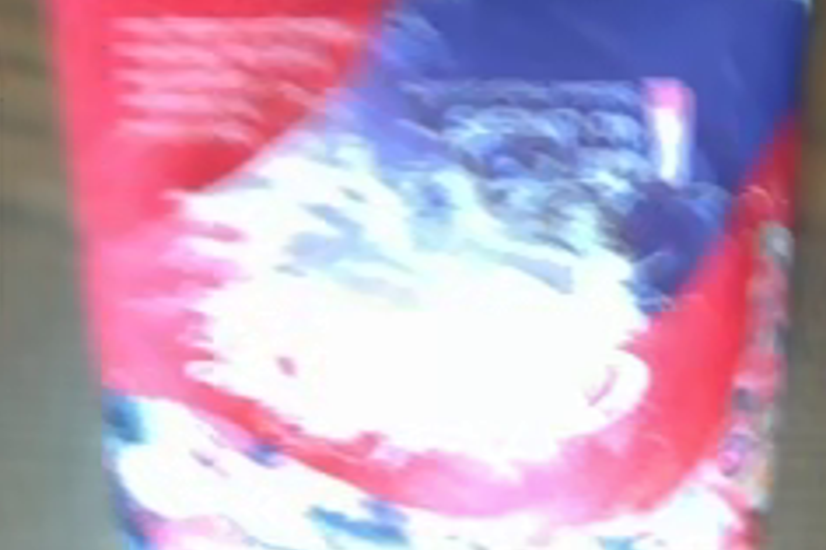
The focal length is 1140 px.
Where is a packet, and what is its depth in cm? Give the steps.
Position in the image: (435, 117)
Opposite edges: (82, 237), (789, 253)
Span in pixels = sqrt((789 - 82)^2 + (253 - 237)^2) = 707 px
Physical span ≈ 12.4 cm
Depth = focal length * physical span / span in pixels = 1140 * 12.4 / 707 = 20.0 cm
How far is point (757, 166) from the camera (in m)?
0.193
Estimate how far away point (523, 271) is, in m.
0.193
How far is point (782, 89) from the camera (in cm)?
19.1
